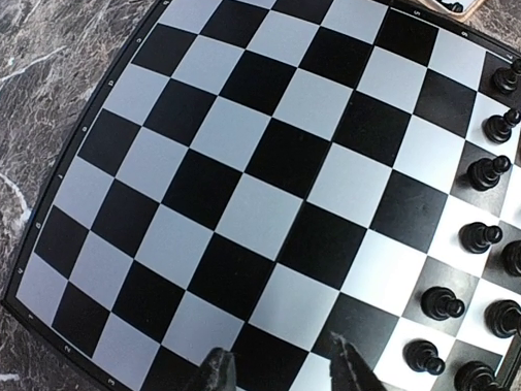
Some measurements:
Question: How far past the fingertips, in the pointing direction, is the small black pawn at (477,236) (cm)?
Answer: Approx. 5.9 cm

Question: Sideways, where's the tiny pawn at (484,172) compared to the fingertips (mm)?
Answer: Right 99 mm

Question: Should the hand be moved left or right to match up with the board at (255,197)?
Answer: Left

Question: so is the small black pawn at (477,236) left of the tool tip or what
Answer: No

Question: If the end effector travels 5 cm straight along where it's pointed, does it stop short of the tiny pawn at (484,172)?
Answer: Yes

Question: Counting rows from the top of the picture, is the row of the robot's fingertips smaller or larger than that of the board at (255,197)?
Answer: Larger

